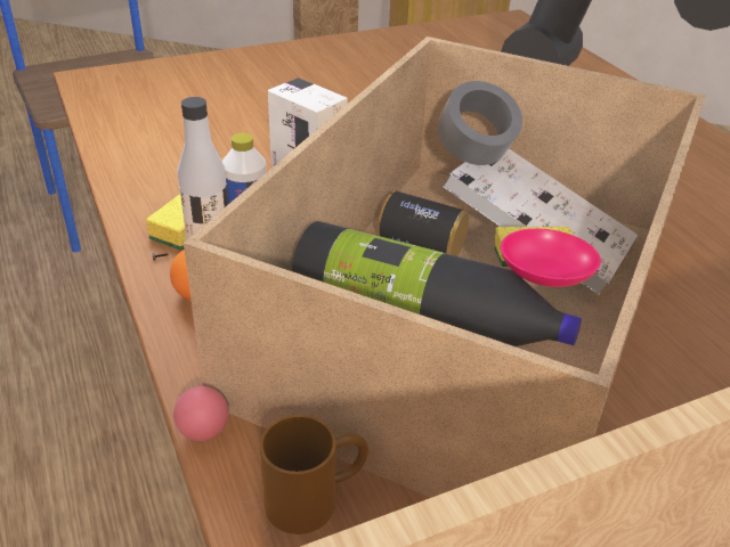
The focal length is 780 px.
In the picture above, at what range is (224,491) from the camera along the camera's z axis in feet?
2.558

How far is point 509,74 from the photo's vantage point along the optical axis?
113.1 cm

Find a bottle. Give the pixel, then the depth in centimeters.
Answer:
(200, 169), 97.4 centimeters

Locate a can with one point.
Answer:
(423, 222)

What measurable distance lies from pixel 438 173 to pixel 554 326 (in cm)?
53.7

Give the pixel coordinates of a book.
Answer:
[541,205]

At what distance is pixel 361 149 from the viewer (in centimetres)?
103.7

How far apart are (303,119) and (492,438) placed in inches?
22.39

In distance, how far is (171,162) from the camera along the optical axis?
50.53 inches

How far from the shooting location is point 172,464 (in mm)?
1844

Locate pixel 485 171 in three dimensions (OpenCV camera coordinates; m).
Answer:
(0.166, -0.141, 1.079)

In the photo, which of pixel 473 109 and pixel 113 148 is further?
pixel 113 148

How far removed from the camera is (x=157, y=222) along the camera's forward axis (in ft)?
3.562

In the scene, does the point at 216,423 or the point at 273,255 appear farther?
the point at 273,255

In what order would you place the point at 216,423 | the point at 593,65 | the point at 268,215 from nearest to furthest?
the point at 216,423
the point at 268,215
the point at 593,65

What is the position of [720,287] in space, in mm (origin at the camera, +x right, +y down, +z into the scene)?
(484, 19, 1067)

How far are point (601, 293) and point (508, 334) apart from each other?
0.305 metres

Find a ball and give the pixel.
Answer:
[201, 414]

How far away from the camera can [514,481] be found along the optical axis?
0.417 m

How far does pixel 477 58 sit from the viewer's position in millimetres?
1139

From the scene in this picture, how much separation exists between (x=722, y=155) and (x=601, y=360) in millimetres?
623
